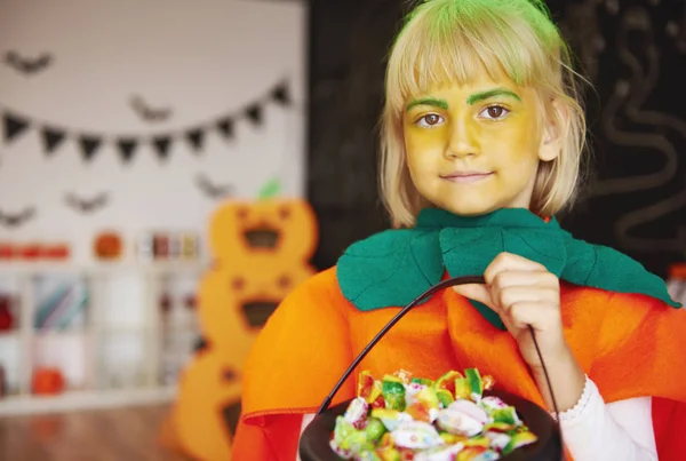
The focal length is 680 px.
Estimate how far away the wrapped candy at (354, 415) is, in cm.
58.9
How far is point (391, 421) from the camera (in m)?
0.569
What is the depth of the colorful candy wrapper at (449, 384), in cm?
63.7
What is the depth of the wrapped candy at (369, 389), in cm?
64.0
